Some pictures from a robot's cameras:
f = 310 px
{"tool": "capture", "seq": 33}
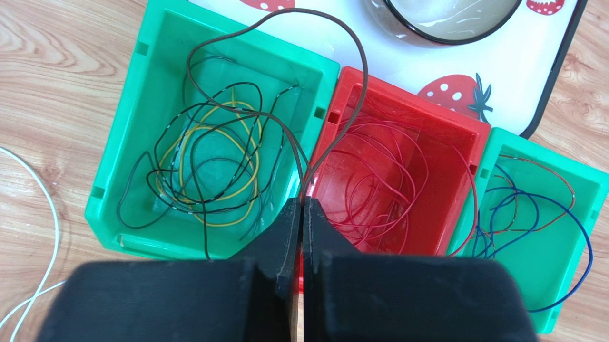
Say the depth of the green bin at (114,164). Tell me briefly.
Around 18.0 cm.
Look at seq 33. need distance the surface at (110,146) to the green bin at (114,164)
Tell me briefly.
1.1 cm
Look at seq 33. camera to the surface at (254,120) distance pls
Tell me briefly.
That's 26.5 cm.
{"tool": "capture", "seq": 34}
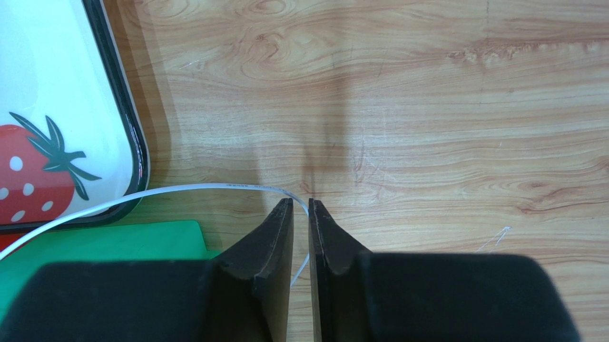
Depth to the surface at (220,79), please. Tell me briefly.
Around 15.3 cm.
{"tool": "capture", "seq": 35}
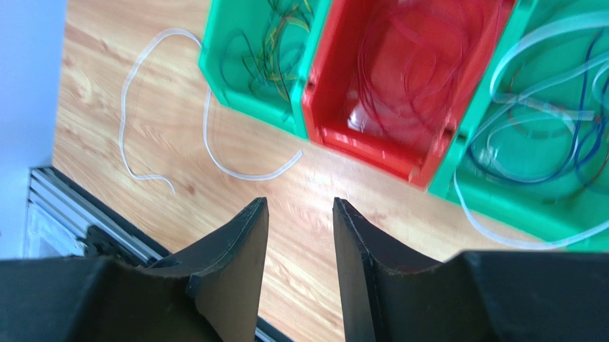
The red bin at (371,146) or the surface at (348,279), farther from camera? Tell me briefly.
The red bin at (371,146) is the more distant one.
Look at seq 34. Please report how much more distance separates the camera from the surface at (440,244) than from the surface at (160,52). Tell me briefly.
3.2 cm.
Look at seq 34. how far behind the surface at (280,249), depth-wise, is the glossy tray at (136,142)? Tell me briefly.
About 6.6 cm further away.
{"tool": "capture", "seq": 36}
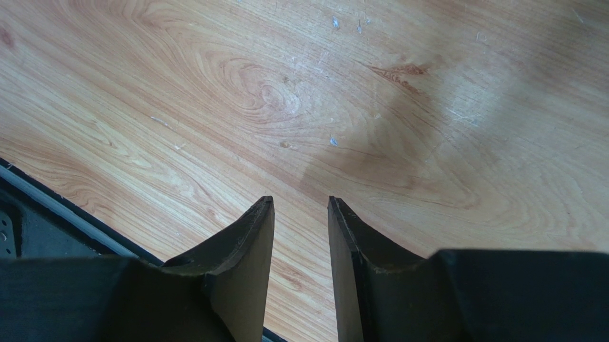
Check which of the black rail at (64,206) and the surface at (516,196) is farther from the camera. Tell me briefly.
I think the black rail at (64,206).
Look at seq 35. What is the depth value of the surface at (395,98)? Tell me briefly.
30.0 cm, roughly.
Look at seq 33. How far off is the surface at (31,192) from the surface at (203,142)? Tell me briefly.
Around 14.2 cm.
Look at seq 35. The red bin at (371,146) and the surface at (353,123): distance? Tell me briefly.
They're about 5.4 cm apart.
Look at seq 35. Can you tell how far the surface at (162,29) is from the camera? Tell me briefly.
I'd say 42.3 cm.
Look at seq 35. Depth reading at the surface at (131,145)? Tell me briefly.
It's about 48.4 cm away.
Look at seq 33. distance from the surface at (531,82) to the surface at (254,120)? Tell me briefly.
Looks like 27.9 cm.
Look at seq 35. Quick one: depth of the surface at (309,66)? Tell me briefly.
I'd estimate 25.3 cm.
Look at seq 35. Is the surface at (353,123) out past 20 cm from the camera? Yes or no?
yes
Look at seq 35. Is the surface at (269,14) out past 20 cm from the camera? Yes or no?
yes
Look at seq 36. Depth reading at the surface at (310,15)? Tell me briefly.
The depth is 13.7 cm.
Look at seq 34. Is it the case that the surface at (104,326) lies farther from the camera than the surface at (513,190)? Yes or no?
no
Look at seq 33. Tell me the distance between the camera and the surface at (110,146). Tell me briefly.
It's about 18.0 cm away.
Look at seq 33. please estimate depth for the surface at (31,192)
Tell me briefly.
About 24.5 cm.
